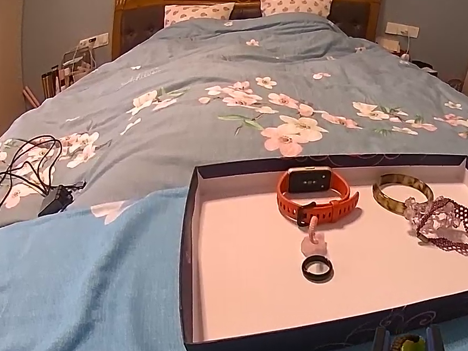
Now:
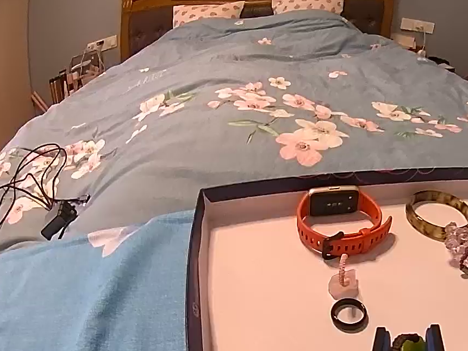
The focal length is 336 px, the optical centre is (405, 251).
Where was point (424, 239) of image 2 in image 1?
[387, 213]
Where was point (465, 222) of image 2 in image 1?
[425, 200]
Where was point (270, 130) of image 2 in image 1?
[256, 124]
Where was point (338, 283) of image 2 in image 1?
[308, 242]
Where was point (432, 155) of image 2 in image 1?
[405, 148]
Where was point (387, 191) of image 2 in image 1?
[357, 173]
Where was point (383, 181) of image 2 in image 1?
[353, 165]
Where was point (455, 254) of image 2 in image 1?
[413, 224]
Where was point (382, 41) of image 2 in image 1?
[367, 44]
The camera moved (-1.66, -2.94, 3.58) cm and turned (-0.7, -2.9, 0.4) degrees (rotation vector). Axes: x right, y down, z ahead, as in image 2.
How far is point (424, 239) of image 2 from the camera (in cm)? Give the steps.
Same point in image 1: (387, 213)
Lens distortion: small
With the camera's turn undone = (387, 213) rotated by (0.7, 2.9, -0.4) degrees = (404, 209)
Disparity in y = 209 − 239 = -30 px
Pixels from centre = 209 − 251 = -42 px
Depth = (focal length × move down − pixels from centre × move ahead) / disparity = (336 × (-2.94) − (-42) × 3.58) / (-30) = (-987.84 − (-150.36)) / (-30) = -837.48 / (-30) = 27.9 cm
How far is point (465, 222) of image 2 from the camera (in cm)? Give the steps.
Same point in image 1: (425, 200)
Lens distortion: small
With the camera's turn undone = (425, 200) rotated by (0.7, 2.9, -0.4) degrees = (442, 195)
Disparity in y = 195 − 222 = -27 px
Pixels from centre = 195 − 251 = -56 px
Depth = (focal length × move down − pixels from centre × move ahead) / disparity = (336 × (-2.94) − (-56) × 3.58) / (-27) = (-987.84 − (-200.48)) / (-27) = -787.36 / (-27) = 29.2 cm
